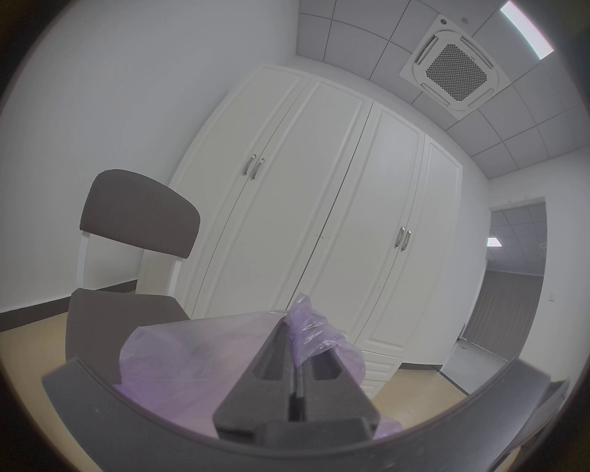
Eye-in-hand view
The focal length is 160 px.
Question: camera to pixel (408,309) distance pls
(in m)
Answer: 0.697 meters, roughly.

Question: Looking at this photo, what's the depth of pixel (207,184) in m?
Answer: It's roughly 0.672 meters from the lens.

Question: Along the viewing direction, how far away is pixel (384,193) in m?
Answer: The depth is 0.703 meters.

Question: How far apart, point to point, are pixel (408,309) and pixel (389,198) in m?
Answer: 0.602 meters or so.

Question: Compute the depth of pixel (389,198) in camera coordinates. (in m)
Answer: Around 0.704 meters.

